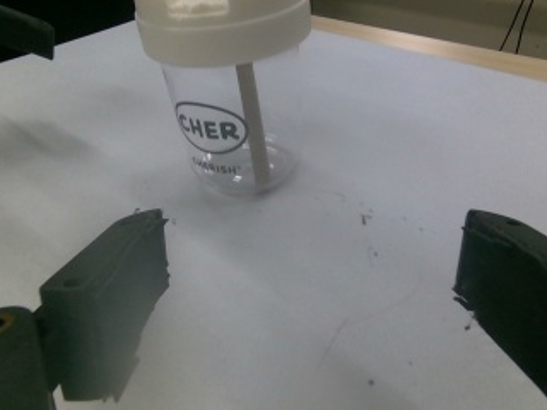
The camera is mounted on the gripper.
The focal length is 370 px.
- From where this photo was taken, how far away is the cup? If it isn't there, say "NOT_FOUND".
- 185 millimetres
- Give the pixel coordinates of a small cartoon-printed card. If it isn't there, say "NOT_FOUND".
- NOT_FOUND
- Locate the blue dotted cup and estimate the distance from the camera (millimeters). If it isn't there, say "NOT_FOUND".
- NOT_FOUND
